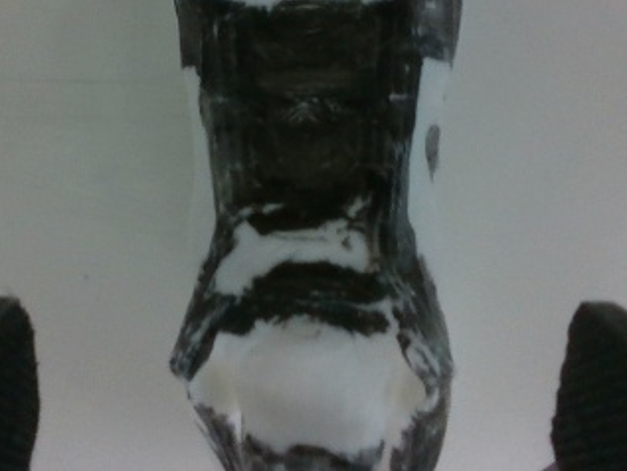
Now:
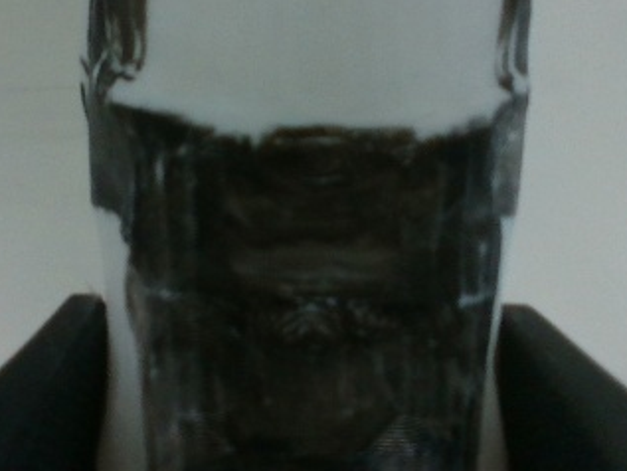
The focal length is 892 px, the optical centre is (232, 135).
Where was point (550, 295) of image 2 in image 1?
hidden
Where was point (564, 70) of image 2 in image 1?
hidden
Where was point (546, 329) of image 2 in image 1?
on the gripper
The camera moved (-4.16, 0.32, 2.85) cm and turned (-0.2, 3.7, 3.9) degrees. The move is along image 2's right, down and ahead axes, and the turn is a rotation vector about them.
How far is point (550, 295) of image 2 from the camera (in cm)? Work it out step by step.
In image 1: hidden, so can't triangulate
Depth by eye ≈ 17.5 cm
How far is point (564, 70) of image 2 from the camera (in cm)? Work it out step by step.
In image 1: hidden, so can't triangulate
Depth by eye ≈ 16.3 cm
